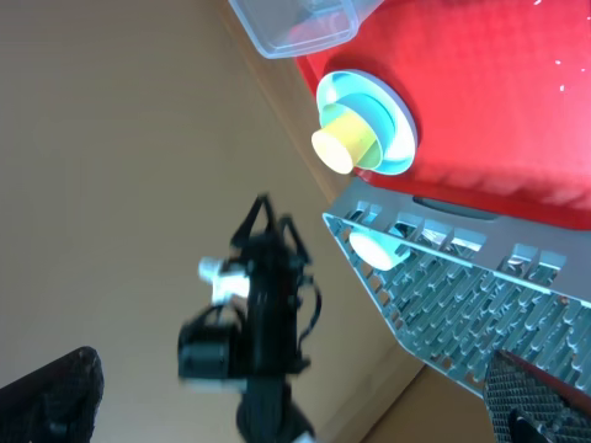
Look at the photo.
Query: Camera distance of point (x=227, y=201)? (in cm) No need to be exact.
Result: 80 cm.
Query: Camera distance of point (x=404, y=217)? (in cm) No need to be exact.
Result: 63 cm.
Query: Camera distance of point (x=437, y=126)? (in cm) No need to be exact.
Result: 52 cm.
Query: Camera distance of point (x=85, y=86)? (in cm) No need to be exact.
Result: 63 cm.
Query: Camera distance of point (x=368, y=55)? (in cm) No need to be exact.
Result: 51 cm.
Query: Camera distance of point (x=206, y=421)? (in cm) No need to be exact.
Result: 89 cm.
